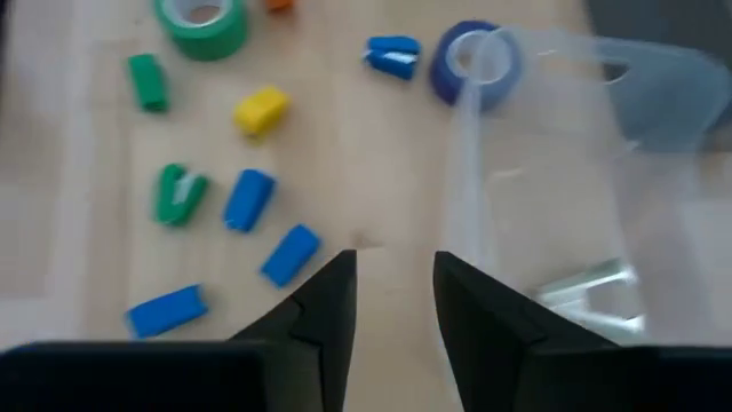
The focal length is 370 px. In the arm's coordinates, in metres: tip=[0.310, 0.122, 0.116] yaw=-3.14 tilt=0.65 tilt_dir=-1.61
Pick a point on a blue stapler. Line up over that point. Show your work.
Blue stapler: at (289, 253)
Spot straight below the gripper: (376, 294)
Gap right in the image: about -0.052 m
Gap up in the image: about 0.022 m
Image right, in the arm's axes = (cos(yaw), sin(yaw)) = (cos(-3.14), sin(-3.14)) = (-1.000, -0.002)
Image up, in the arm's axes = (-sin(yaw), cos(yaw)) = (0.002, -1.000)
Move = gap right * image right + gap up * image up = -0.052 * (-1.000, -0.002) + 0.022 * (0.002, -1.000) = (0.052, -0.022) m
New position = tip + move = (0.310, 0.122) + (0.052, -0.022) = (0.362, 0.100) m
Distance to move = sqrt(0.052^2 + (-0.022)^2) = 0.056 m
Already lined up (within 0.02 m)? 0.056 >= 0.02, so no
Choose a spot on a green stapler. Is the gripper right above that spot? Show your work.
Green stapler: at (174, 191)
Spot straight below the gripper: (376, 294)
Gap right in the image: about -0.126 m
Gap up in the image: about 0.060 m
Image right, in the arm's axes = (cos(yaw), sin(yaw)) = (cos(-3.14), sin(-3.14)) = (-1.000, -0.002)
Image up, in the arm's axes = (-sin(yaw), cos(yaw)) = (0.002, -1.000)
Move = gap right * image right + gap up * image up = -0.126 * (-1.000, -0.002) + 0.060 * (0.002, -1.000) = (0.126, -0.060) m
New position = tip + move = (0.310, 0.122) + (0.126, -0.060) = (0.436, 0.062) m
Distance to move = sqrt(0.126^2 + (-0.060)^2) = 0.140 m
Lined up (within 0.02 m)? 0.140 >= 0.02, so no
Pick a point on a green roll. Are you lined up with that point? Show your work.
Green roll: at (205, 22)
Spot straight below the gripper: (376, 294)
Gap right in the image: about -0.119 m
Gap up in the image: about 0.179 m
Image right, in the arm's axes = (cos(yaw), sin(yaw)) = (cos(-3.14), sin(-3.14)) = (-1.000, -0.002)
Image up, in the arm's axes = (-sin(yaw), cos(yaw)) = (0.002, -1.000)
Move = gap right * image right + gap up * image up = -0.119 * (-1.000, -0.002) + 0.179 * (0.002, -1.000) = (0.119, -0.179) m
New position = tip + move = (0.310, 0.122) + (0.119, -0.179) = (0.429, -0.057) m
Distance to move = sqrt(0.119^2 + (-0.179)^2) = 0.215 m
Lined up (within 0.02 m)? 0.215 >= 0.02, so no
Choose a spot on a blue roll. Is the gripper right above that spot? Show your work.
Blue roll: at (468, 62)
Spot straight below the gripper: (376, 294)
Gap right in the image: about 0.066 m
Gap up in the image: about 0.161 m
Image right, in the arm's axes = (cos(yaw), sin(yaw)) = (cos(-3.14), sin(-3.14)) = (-1.000, -0.002)
Image up, in the arm's axes = (-sin(yaw), cos(yaw)) = (0.002, -1.000)
Move = gap right * image right + gap up * image up = 0.066 * (-1.000, -0.002) + 0.161 * (0.002, -1.000) = (-0.066, -0.161) m
New position = tip + move = (0.310, 0.122) + (-0.066, -0.161) = (0.244, -0.039) m
Distance to move = sqrt((-0.066)^2 + (-0.161)^2) = 0.174 m
Lined up (within 0.02 m)? 0.174 >= 0.02, so no
